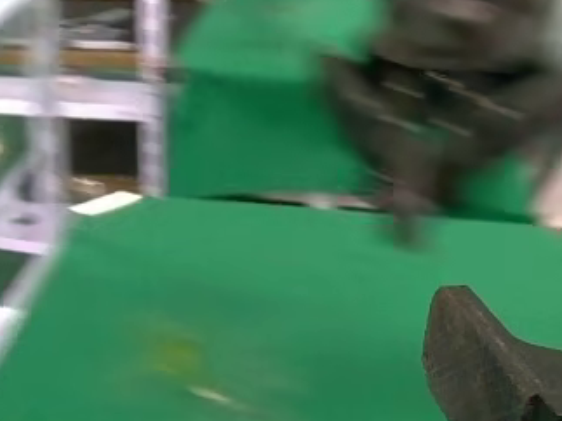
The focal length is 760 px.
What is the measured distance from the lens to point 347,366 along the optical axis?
683mm

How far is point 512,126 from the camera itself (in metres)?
0.338

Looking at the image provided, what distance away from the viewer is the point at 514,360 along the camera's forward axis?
13.3 cm

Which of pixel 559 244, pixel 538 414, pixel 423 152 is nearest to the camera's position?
pixel 538 414

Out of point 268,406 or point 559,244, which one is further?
point 559,244

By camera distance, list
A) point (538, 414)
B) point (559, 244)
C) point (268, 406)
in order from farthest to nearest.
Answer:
1. point (559, 244)
2. point (268, 406)
3. point (538, 414)

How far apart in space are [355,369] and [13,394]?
298 millimetres

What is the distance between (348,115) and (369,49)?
33mm

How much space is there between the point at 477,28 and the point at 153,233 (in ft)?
1.845

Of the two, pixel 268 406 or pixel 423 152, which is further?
pixel 268 406

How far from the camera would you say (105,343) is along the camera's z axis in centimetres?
67.6

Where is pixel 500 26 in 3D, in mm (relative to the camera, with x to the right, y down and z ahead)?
(90, -77, 350)

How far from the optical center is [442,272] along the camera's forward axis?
2.731ft

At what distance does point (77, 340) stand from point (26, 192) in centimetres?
138.6

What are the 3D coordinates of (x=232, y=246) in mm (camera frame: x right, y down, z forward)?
(-56, 40, 840)

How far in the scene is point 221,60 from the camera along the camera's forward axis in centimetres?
149.4

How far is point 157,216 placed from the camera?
2.901 feet

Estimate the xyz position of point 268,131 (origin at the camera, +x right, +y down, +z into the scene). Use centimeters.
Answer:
(-3.1, -15.2, 150.9)

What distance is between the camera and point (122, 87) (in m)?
1.619

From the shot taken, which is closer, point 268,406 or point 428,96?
point 428,96

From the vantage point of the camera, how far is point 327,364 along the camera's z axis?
68.3 cm

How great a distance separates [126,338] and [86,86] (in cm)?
105.9

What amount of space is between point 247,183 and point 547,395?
1445mm
